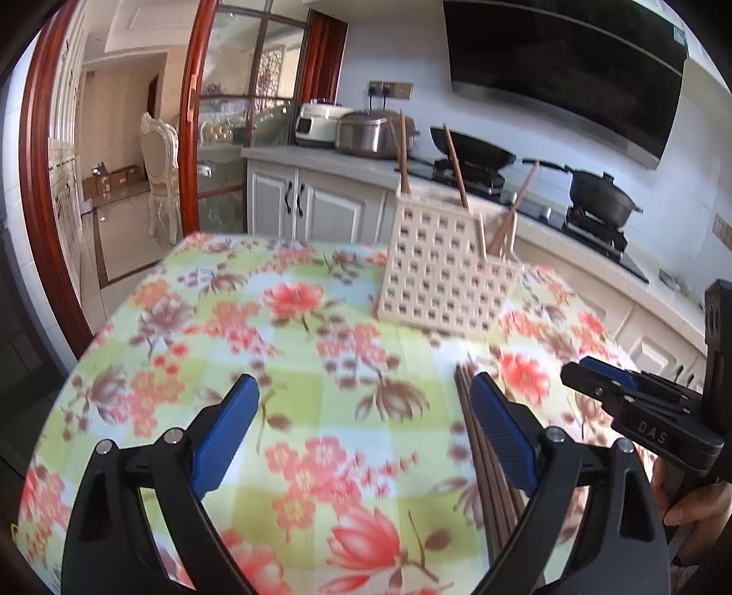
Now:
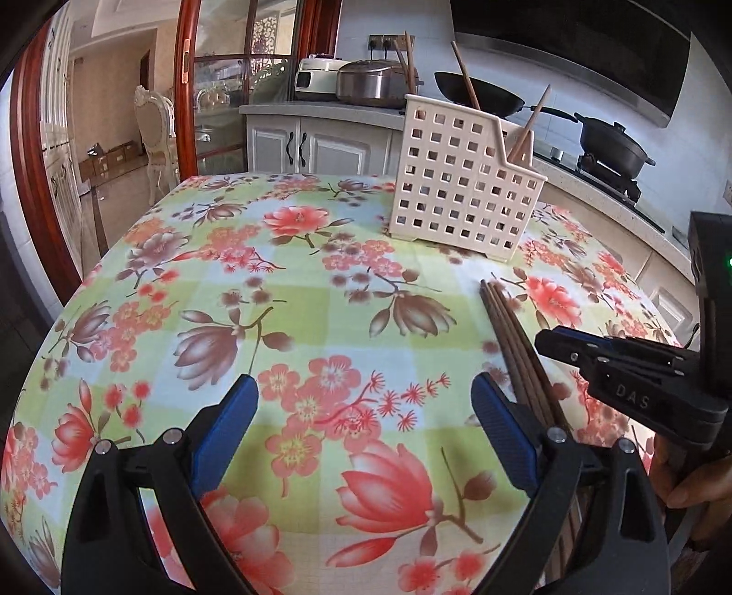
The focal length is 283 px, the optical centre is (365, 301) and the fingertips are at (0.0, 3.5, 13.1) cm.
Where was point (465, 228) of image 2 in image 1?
[445, 315]
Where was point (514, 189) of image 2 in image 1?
[491, 280]
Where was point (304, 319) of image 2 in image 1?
[300, 403]
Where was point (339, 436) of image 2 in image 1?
[329, 500]
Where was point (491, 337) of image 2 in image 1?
[459, 419]
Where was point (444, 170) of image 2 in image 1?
[428, 264]
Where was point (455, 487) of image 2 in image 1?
[418, 540]
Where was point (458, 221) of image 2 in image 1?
[438, 309]
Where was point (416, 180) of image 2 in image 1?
[401, 272]
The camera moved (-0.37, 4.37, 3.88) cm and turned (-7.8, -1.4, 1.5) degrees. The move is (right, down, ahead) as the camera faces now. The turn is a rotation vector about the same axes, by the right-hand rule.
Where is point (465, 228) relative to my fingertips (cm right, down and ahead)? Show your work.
In image 1: (445, 315)
Lens distortion: too large to triangulate
Estimated depth ≈ 26.7 cm
Right of the camera ≈ 10.2 cm
Down from the camera ≈ -7.4 cm
Offset = (right, down, depth) − fingertips = (10.2, -7.4, 26.7) − (0.0, 3.5, 13.1) = (10.2, -10.9, 13.6) cm
Between the fingers? no
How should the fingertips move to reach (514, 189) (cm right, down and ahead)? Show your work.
In image 1: (491, 280)
Lens distortion: too large to triangulate
Estimated depth ≈ 22.8 cm
Right of the camera ≈ 14.2 cm
Down from the camera ≈ -10.6 cm
Offset = (right, down, depth) − fingertips = (14.2, -10.6, 22.8) − (0.0, 3.5, 13.1) = (14.2, -14.1, 9.7) cm
Between the fingers? no
